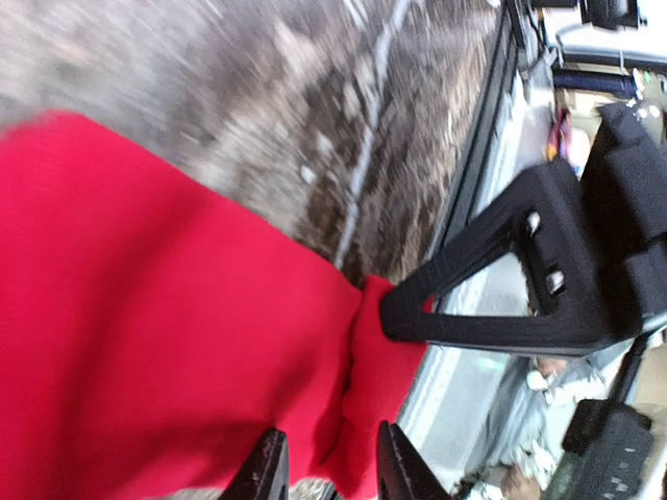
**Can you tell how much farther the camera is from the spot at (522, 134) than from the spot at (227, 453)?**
24.4 cm

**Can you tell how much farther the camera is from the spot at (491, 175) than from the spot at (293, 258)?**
15.0 cm

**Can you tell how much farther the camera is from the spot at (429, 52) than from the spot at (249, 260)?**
6.1 cm

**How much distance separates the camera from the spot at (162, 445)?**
7.2 cm

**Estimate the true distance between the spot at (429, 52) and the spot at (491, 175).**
13.2 cm

